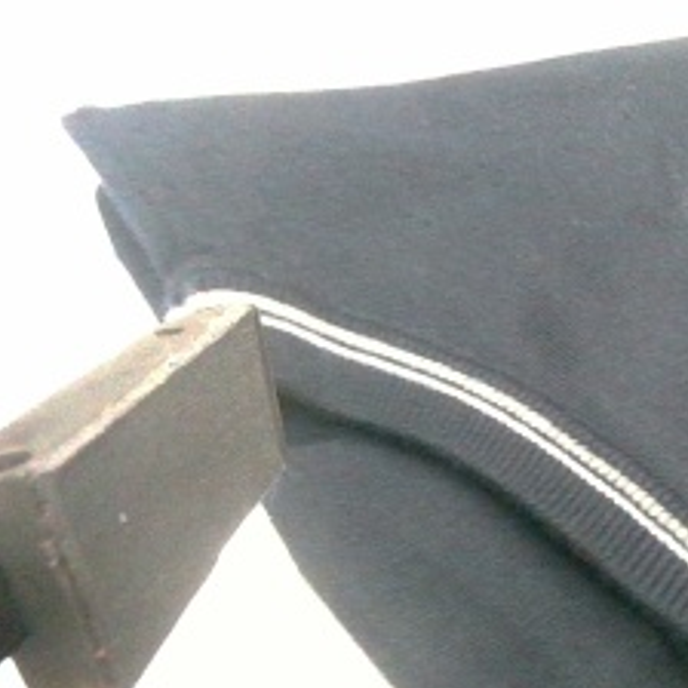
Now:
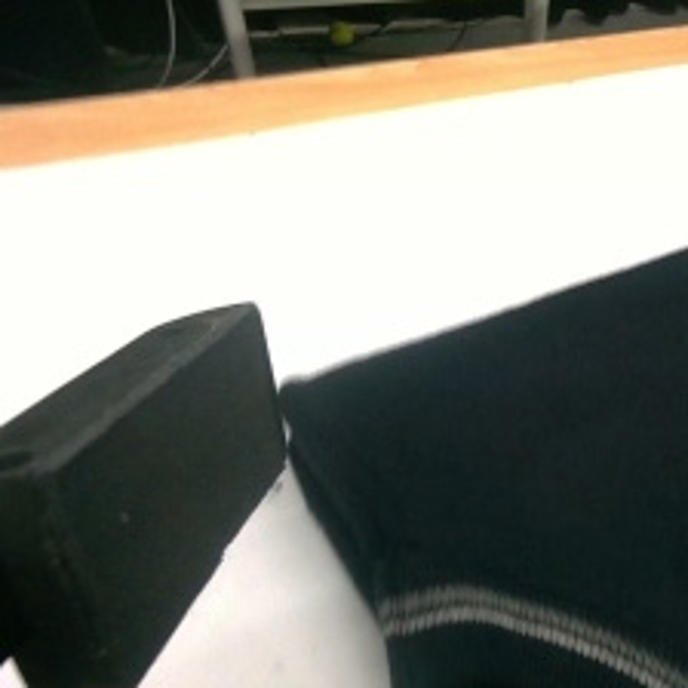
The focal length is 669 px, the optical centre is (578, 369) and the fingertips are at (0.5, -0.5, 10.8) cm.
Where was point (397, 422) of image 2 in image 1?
[212, 158]
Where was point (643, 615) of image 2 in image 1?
[481, 351]
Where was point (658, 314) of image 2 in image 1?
[536, 105]
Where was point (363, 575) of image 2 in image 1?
[151, 286]
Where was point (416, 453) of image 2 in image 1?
[231, 187]
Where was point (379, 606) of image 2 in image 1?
[163, 315]
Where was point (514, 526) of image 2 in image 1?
[340, 264]
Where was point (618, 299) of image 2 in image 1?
[492, 88]
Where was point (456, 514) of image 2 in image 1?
[271, 245]
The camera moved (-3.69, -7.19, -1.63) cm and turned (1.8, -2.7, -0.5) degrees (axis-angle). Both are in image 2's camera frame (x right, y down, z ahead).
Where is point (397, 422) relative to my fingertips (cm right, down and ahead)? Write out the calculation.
Same point in image 1: (212, 158)
Lens distortion: small
Without the rotation = (212, 158) rotated by (-1.8, 2.7, 0.5) degrees = (257, 183)
Disparity in y = 183 − 422 = -239 px
Pixels from centre = 183 − 369 = -186 px
Depth = (focal length × move down − pixels from centre × move ahead) ÷ disparity = (669 × (-7.19) − (-186) × (-1.63)) ÷ (-239) = (-4810.11 − 303.18) ÷ (-239) = -5113.29 ÷ (-239) = 21.4 cm
Right of the camera = (x − centre x) × depth ÷ focal length = (397 − 578) × 21.4 ÷ 669 = -5.8 cm
Down from the camera = (y − centre y) × depth ÷ focal length = (422 − 369) × 21.4 ÷ 669 = 1.7 cm
Offset = (right, down, depth) − fingertips = (-5.8, 1.7, 21.4) − (0.5, -0.5, 10.8) = (-6.3, 2.2, 10.6) cm
Would the fingertips close on that exact spot? no
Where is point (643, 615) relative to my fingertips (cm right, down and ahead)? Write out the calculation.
Same point in image 1: (481, 351)
Lens distortion: small
Without the rotation = (481, 351) rotated by (-1.8, 2.7, 0.5) degrees = (513, 371)
Disparity in y = 371 − 615 = -244 px
Pixels from centre = 371 − 369 = 2 px
Depth = (focal length × move down − pixels from centre × move ahead) ÷ disparity = (669 × (-7.19) − 2 × (-1.63)) ÷ (-244) = (-4810.11 − (-3.26)) ÷ (-244) = -4806.85 ÷ (-244) = 19.7 cm
Right of the camera = (x − centre x) × depth ÷ focal length = (643 − 578) × 19.7 ÷ 669 = 1.9 cm
Down from the camera = (y − centre y) × depth ÷ focal length = (615 − 369) × 19.7 ÷ 669 = 7.2 cm
Offset = (right, down, depth) − fingertips = (1.9, 7.2, 19.7) − (0.5, -0.5, 10.8) = (1.4, 7.7, 8.9) cm
Would the fingertips close on that exact spot? no
